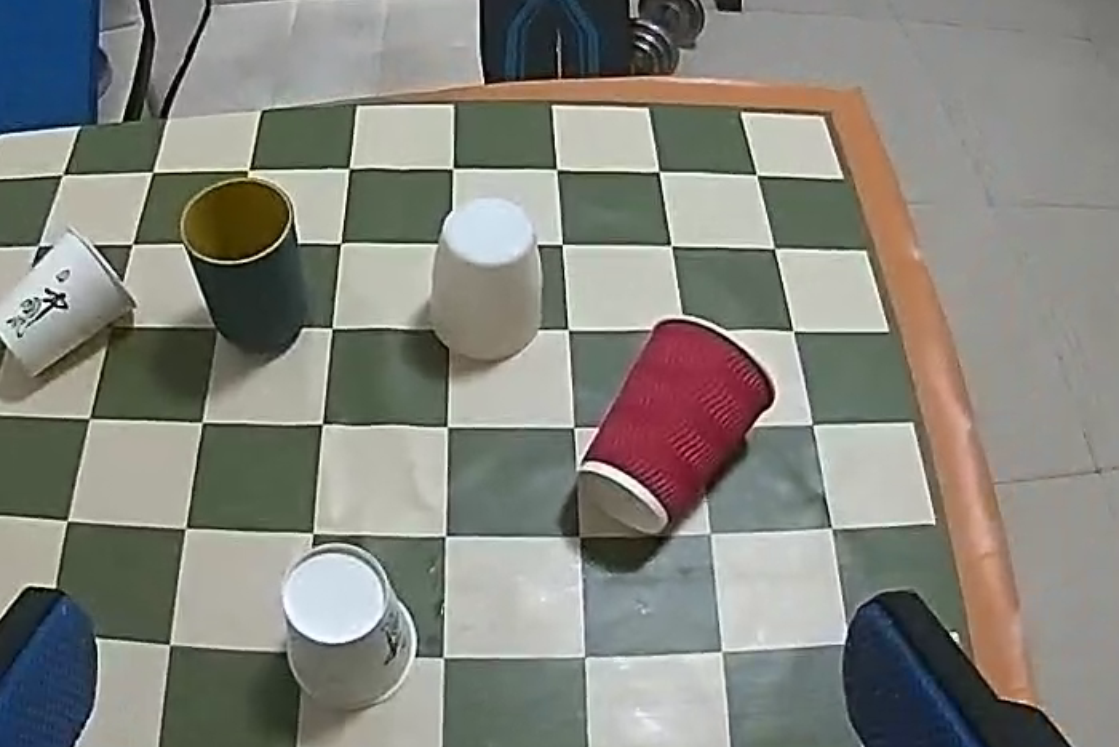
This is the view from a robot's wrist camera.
- To narrow the gap between the dark green cup near (246, 264) and the printed white cup near (63, 299) by nudging only the printed white cup near (63, 299), which side of the printed white cup near (63, 299) do you touch, right or left, in the camera's view?
- Left
- Which way should the wrist shift in the image, left or right, to go from hovering above the red ribbed cup near (675, 424) to hovering above the printed white cup near (63, 299)?
- Left
- Tearing strips off a print of this image starting at its top, which of the printed white cup near (63, 299) or the red ribbed cup near (675, 424) is torn away first?
- The printed white cup
- With x counting up from the image's left edge, would assigning the plain white cup near (486, 275)'s x to the dark green cup near (246, 264) by mistake give an x that is too small or too large?
- Too large
